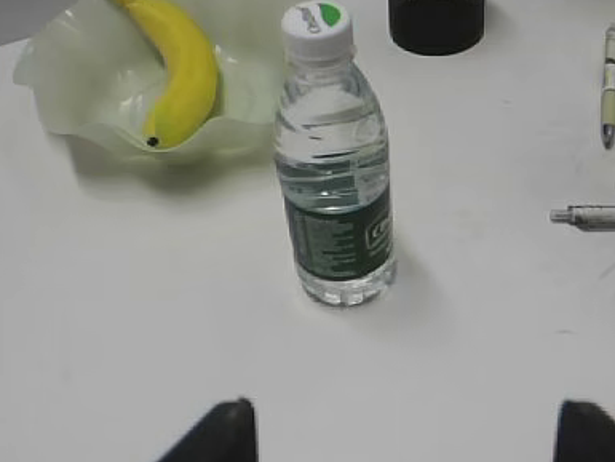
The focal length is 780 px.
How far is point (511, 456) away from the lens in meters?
0.375

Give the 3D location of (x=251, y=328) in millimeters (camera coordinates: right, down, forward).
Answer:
(-31, 55, 450)

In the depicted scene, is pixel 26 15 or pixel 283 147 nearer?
pixel 283 147

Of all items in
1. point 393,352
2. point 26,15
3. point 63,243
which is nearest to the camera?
point 393,352

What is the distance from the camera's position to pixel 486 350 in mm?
419

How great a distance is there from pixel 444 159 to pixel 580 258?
12.1 centimetres

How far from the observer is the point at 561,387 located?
397 millimetres

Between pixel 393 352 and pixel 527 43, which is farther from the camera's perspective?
pixel 527 43

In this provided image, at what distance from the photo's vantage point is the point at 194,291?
474 mm

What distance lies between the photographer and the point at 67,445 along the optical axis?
41.2 cm

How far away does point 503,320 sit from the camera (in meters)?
0.431

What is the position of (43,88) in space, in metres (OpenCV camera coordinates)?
(-0.178, -0.097, 0.562)

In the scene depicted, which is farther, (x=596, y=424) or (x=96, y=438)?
(x=96, y=438)

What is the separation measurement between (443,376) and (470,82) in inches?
10.43

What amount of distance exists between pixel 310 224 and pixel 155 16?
0.285m

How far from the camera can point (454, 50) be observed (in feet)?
2.021

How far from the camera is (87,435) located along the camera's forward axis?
1.360 ft

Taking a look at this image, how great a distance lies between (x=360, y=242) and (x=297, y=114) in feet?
0.269

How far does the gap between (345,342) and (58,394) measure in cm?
15.5

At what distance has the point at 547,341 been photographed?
1.373ft

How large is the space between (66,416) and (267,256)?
0.143 meters

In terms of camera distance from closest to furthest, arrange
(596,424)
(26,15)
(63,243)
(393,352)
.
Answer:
(596,424), (393,352), (63,243), (26,15)

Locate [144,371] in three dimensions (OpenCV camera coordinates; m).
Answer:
(-0.088, 0.077, 0.438)
